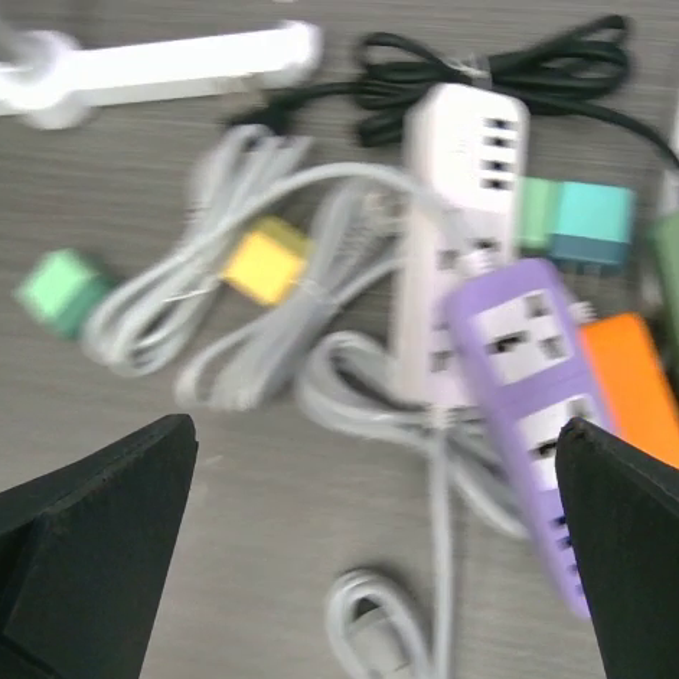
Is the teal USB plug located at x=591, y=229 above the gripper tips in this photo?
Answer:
Yes.
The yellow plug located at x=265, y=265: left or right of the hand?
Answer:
left
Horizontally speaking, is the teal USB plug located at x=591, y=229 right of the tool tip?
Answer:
Yes.
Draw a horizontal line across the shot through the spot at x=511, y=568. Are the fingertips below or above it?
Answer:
Above.
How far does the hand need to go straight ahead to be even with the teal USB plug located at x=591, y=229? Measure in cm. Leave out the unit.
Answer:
18.5
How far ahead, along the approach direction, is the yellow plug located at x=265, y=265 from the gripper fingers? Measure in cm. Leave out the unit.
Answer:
18.9
